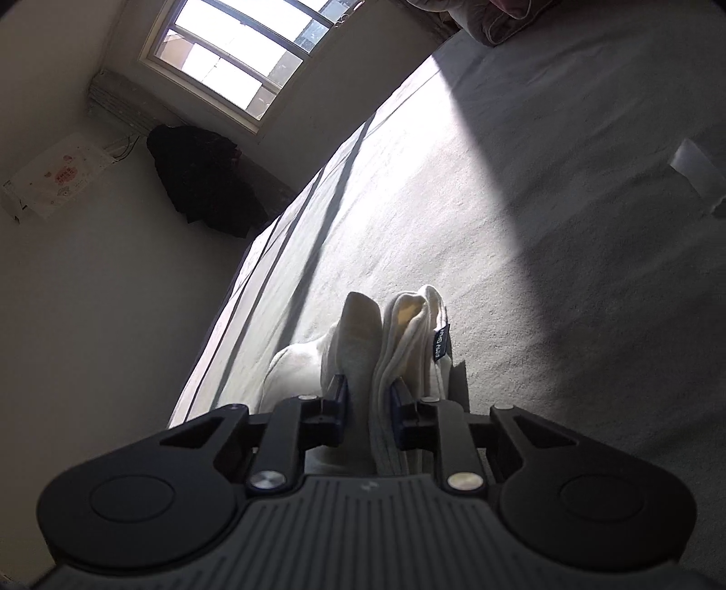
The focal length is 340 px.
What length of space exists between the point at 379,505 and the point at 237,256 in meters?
2.531

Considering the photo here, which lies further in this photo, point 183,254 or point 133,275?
point 183,254

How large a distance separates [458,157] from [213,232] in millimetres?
2401

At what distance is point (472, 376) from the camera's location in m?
0.174

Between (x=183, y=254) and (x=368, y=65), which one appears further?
(x=183, y=254)

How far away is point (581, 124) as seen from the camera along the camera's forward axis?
189 millimetres

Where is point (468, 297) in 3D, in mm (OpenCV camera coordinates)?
(65, -2, 212)

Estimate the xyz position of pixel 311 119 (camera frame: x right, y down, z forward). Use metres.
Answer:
(-0.406, -1.297, 2.141)

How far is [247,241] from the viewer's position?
7.792 feet

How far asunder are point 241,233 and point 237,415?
243.4 centimetres

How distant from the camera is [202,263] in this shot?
2172mm

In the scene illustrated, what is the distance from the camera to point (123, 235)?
179.3cm

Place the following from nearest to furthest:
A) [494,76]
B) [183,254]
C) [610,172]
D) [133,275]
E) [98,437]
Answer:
[610,172] → [494,76] → [98,437] → [133,275] → [183,254]

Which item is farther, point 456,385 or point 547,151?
point 547,151

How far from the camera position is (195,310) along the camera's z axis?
6.530 feet

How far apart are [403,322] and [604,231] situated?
0.119 meters

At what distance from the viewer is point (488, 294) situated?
19.7 centimetres

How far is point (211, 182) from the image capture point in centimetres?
210.9

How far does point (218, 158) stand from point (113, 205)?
2.786 feet

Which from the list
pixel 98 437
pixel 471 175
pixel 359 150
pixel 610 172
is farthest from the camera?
pixel 98 437

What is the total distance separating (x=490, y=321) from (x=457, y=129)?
0.301 metres

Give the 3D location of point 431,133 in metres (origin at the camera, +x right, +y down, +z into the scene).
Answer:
(0.094, -0.247, 0.447)

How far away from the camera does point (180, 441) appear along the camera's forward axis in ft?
0.219
